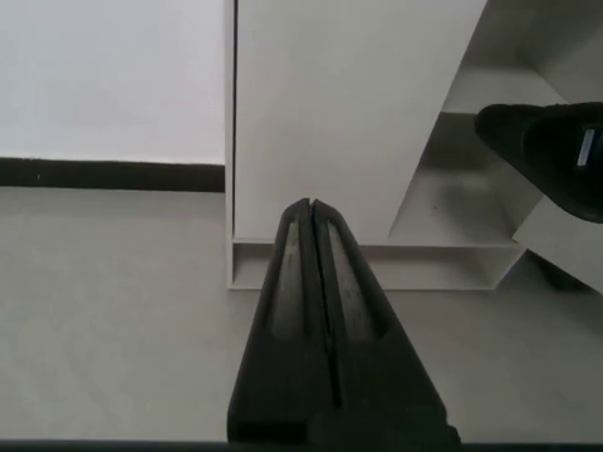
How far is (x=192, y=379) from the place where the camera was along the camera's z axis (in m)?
0.570

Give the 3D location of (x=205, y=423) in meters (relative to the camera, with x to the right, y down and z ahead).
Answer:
(-0.129, 0.265, 0.537)

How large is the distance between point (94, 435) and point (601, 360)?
787 mm

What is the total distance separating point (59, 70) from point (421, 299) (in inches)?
27.96

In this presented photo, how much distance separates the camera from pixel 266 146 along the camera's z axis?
480 millimetres

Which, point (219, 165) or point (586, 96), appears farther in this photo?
point (219, 165)

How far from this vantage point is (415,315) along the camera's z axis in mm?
710

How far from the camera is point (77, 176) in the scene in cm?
74.2

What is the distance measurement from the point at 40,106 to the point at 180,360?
481mm

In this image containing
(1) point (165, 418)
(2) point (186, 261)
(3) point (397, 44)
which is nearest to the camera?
(3) point (397, 44)

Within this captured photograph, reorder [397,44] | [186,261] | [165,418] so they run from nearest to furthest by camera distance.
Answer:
[397,44] → [165,418] → [186,261]

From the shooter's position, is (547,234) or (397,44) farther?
(547,234)

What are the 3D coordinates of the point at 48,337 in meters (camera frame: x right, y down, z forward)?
(-0.374, 0.164, 0.577)

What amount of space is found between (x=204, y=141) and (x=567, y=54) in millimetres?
565

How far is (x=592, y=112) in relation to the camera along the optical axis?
1.210 feet

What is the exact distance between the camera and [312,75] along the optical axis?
1.405ft

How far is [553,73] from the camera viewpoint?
1.942 feet

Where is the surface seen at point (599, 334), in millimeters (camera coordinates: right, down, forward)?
(520, 190, 740)

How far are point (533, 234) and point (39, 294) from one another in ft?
2.494

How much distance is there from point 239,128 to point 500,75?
0.407 m

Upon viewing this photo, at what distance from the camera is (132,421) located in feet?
1.723

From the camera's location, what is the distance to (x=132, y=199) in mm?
757

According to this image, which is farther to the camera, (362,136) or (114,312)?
(114,312)
